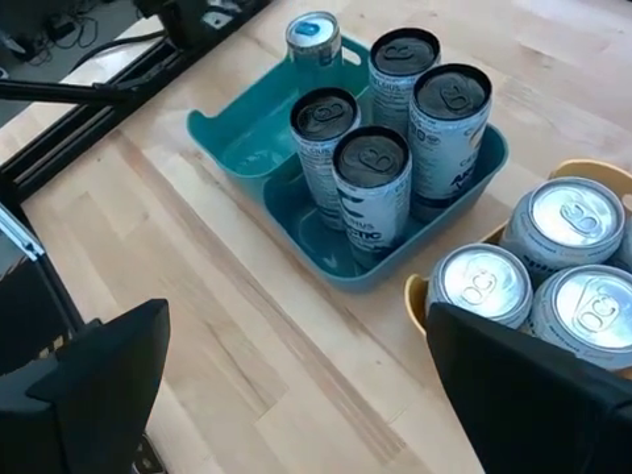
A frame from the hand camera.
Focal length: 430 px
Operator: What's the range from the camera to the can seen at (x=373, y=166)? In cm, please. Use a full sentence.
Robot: Along the camera's viewing axis, the can seen at (x=373, y=166) is 30.5 centimetres out.
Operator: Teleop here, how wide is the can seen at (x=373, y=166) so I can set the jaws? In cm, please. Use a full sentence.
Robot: From the image, the width of the can seen at (x=373, y=166) is estimated at 5.2 centimetres.
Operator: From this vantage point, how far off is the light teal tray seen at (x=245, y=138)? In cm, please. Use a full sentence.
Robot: Measured from the camera, the light teal tray seen at (x=245, y=138) is 55.9 centimetres away.
